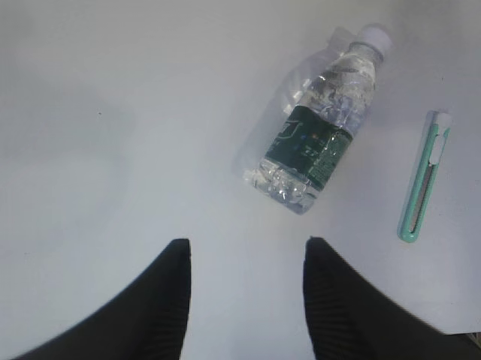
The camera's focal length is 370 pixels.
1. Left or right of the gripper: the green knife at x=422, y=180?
Right
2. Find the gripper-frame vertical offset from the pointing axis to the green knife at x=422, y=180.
Down by 6.7 centimeters
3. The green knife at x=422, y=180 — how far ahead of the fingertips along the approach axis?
23.0 centimeters
